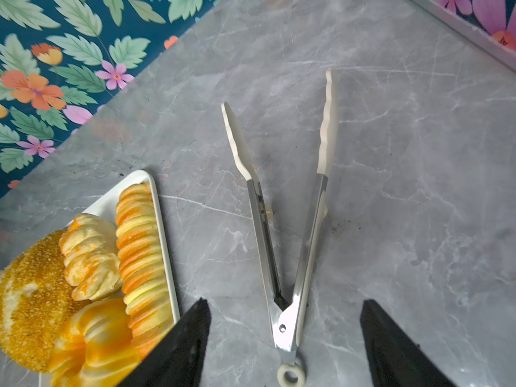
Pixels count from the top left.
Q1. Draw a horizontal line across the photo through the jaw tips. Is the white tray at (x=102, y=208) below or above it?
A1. above

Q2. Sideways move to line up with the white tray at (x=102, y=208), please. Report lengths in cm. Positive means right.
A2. -28.2

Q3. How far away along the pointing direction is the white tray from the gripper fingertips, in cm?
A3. 23.1

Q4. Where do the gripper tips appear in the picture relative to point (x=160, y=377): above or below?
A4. above

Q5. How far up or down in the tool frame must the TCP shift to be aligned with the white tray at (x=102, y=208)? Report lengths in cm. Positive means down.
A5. 9.5

